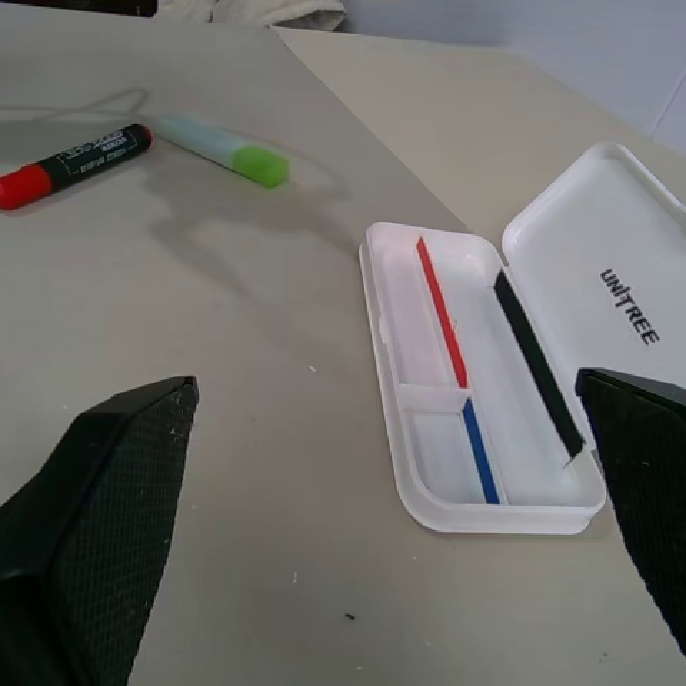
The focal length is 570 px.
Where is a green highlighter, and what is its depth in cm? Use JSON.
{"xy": [223, 147], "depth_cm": 37.3}
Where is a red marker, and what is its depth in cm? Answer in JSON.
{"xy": [69, 165], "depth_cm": 32.4}
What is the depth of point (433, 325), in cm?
31.0
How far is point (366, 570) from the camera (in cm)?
19.8
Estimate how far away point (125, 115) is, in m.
0.407
